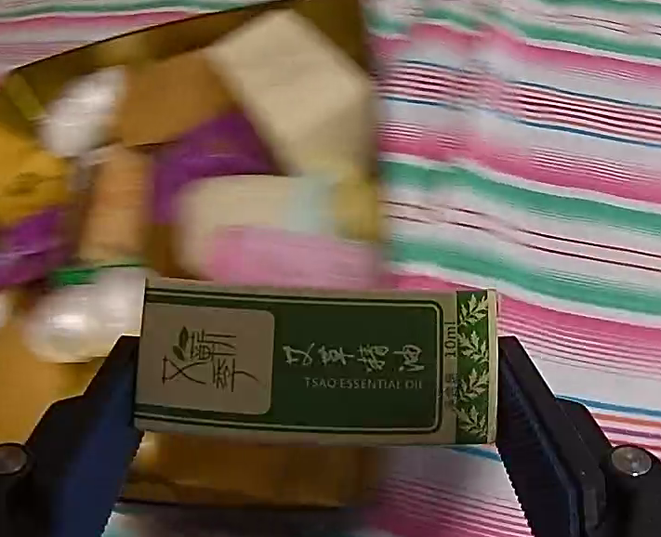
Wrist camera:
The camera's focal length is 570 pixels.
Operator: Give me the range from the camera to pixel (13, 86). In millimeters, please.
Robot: 353 millimeters.
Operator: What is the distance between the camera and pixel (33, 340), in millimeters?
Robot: 227 millimeters.
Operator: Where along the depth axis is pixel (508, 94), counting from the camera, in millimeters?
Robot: 304 millimeters.
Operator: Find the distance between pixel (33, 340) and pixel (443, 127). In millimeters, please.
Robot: 231 millimeters.
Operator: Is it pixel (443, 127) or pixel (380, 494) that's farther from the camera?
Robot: Pixel (443, 127).
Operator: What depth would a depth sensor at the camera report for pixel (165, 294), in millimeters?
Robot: 108 millimeters.
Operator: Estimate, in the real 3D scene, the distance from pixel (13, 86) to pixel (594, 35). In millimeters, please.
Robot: 405 millimeters.
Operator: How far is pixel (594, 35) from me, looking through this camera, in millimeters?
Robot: 319 millimeters.
